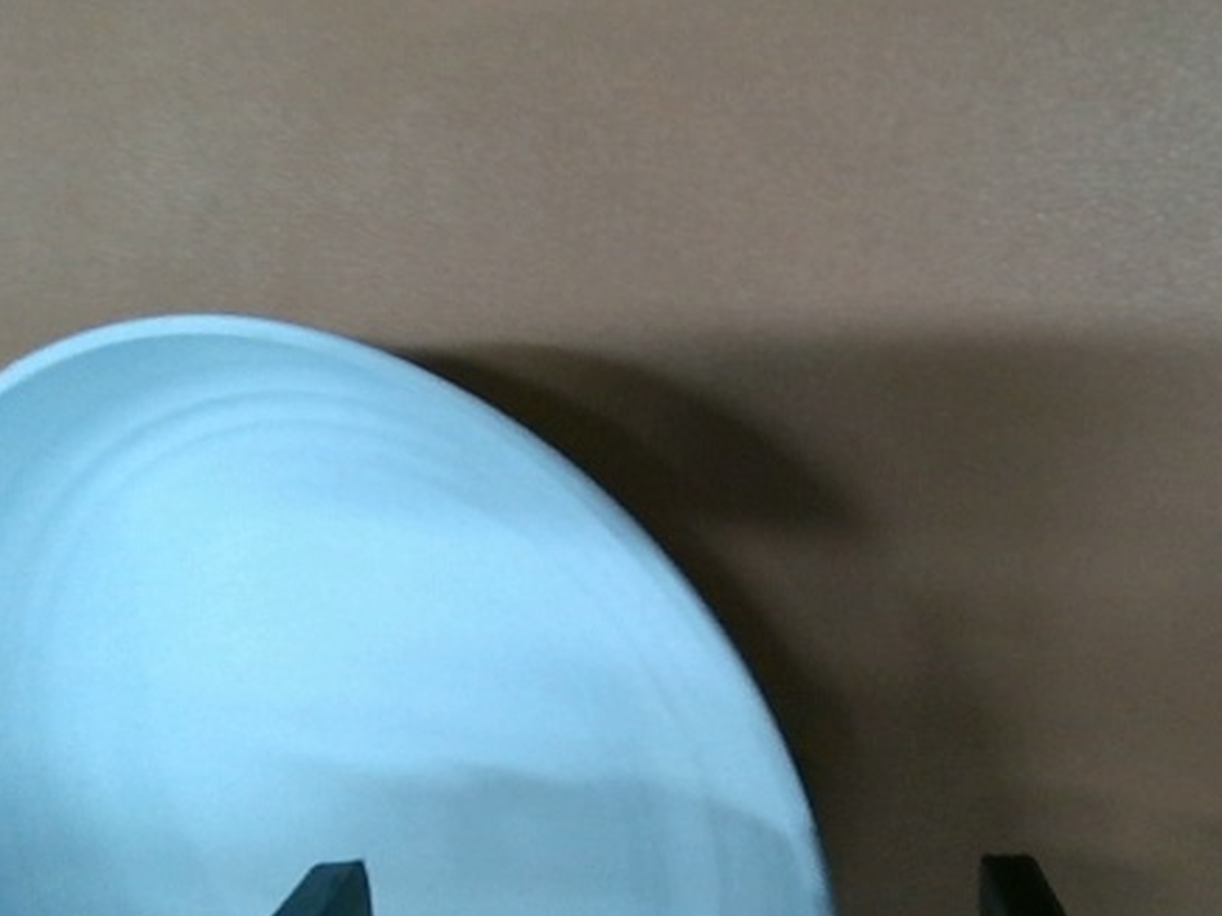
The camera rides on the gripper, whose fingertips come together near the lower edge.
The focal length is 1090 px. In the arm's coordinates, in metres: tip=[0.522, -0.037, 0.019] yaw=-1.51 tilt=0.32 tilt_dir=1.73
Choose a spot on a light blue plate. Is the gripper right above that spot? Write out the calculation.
Light blue plate: pixel (324, 656)
Where the gripper would land: (713, 835)
Offset right in the picture ≈ -0.077 m
Offset up in the picture ≈ 0.024 m
Picture right, in the arm's axes = (cos(yaw), sin(yaw)) = (cos(-1.51), sin(-1.51)) = (0.061, -0.998)
Picture up, in the arm's axes = (-sin(yaw), cos(yaw)) = (0.998, 0.061)
Move = offset right * picture right + offset up * picture up = -0.077 * (0.061, -0.998) + 0.024 * (0.998, 0.061) = (0.019, 0.078) m
Target = tip + move = (0.522, -0.037) + (0.019, 0.078) = (0.541, 0.041) m
Length of the move = sqrt(0.019^2 + 0.078^2) = 0.080 m
Lined up (within 0.02 m)? 0.080 >= 0.02, so no
